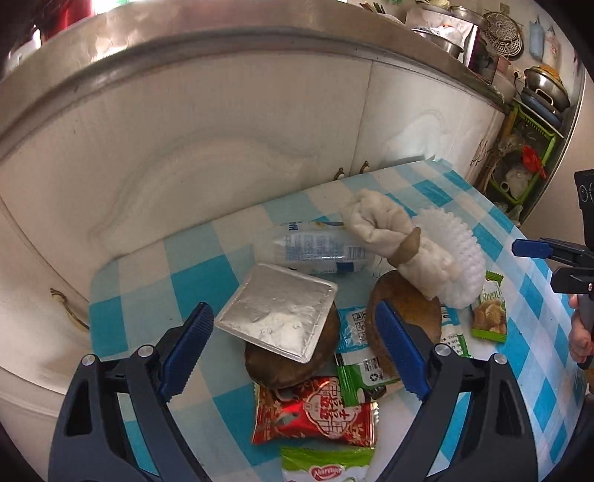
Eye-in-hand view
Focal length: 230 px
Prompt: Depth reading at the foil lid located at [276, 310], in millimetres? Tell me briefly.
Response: It's about 137 millimetres away.

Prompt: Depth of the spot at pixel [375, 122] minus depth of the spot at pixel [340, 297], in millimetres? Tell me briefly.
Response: Roughly 86 millimetres farther from the camera.

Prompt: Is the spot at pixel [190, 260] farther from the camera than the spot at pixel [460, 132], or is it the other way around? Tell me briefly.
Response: The farther one is the spot at pixel [460, 132].

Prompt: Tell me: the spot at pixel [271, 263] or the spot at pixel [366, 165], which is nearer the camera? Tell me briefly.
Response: The spot at pixel [271, 263] is the nearer one.

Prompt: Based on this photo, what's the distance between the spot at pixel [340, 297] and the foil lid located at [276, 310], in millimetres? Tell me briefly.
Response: Roughly 65 millimetres.

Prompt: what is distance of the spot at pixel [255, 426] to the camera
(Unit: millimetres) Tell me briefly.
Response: Around 104 millimetres.

